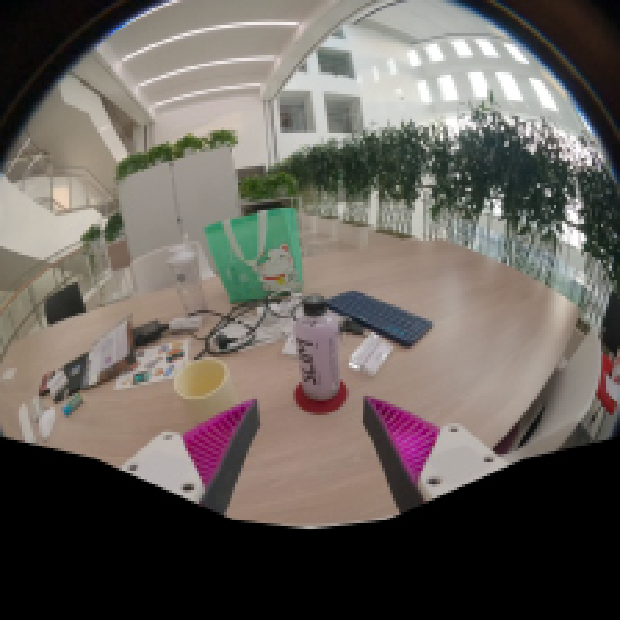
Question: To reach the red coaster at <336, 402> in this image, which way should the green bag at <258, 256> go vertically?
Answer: down

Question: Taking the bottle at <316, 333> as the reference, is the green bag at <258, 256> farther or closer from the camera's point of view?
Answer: farther

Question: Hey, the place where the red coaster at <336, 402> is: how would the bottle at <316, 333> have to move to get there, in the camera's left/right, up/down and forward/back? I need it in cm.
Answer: right 3.4 cm; down 12.2 cm; forward 5.6 cm

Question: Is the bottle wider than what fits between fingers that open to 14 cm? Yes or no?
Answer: no

